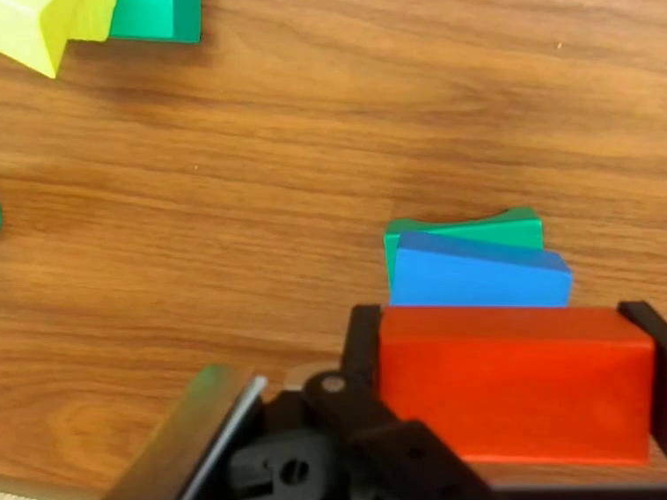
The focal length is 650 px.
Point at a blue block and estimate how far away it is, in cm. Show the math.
Location: (456, 272)
Edge pixels: (394, 269), (569, 270)
Size in pixels = √((569 - 394)² + (270 - 269)²) = 175 px
Real size ≈ 6.1 cm
Depth = focal length × real size / size in pixels = 650 × 6.1 / 175 = 22.7 cm
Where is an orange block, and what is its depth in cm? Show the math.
Location: (523, 379)
Edge pixels: (515, 461), (516, 308)
Size in pixels = √((516 - 515)² + (461 - 308)²) = 153 px
Real size ≈ 3.5 cm
Depth = focal length × real size / size in pixels = 650 × 3.5 / 153 = 14.9 cm
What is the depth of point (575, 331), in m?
0.145
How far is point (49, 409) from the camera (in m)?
0.321
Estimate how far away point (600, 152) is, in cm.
26.4
